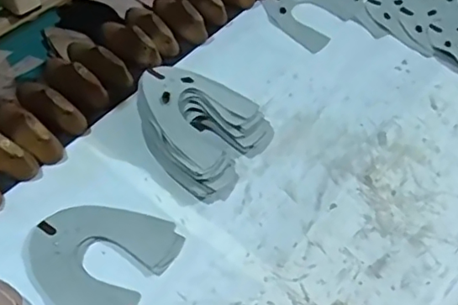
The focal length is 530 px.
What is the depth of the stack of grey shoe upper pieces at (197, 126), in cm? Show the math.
Edges: (144, 71), (253, 157)
Real span: about 20.5 cm
Span in the image = sqrt((253 - 144)^2 + (157 - 71)^2) = 139 px
Distance = focal length * real span / span in the image = 530 * 20.5 / 139 = 78.2 cm
